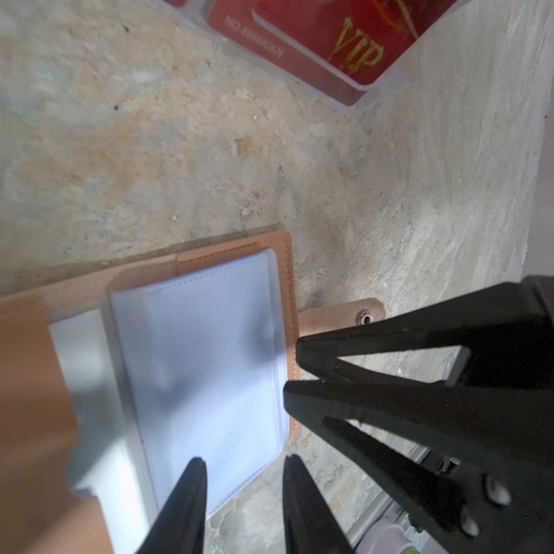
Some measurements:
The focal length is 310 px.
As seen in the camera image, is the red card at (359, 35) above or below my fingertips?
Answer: Above.
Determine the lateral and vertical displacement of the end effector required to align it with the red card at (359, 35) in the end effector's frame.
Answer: Right: 4.8 cm / up: 11.9 cm.
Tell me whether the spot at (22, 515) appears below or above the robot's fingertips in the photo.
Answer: Below.
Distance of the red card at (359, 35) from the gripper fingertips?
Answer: ~15.6 cm.
